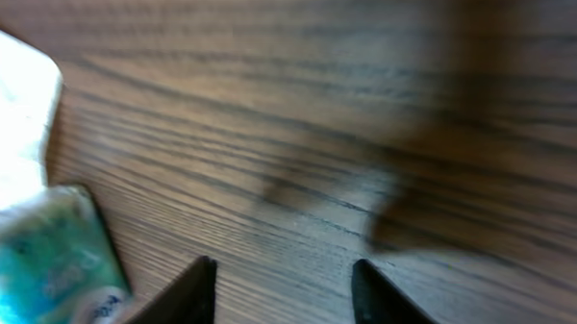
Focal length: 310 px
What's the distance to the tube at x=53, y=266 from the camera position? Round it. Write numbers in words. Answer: Thirteen centimetres.
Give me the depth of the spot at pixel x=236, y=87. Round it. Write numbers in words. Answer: Ten centimetres.
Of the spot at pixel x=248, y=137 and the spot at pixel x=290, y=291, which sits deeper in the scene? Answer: The spot at pixel x=290, y=291.
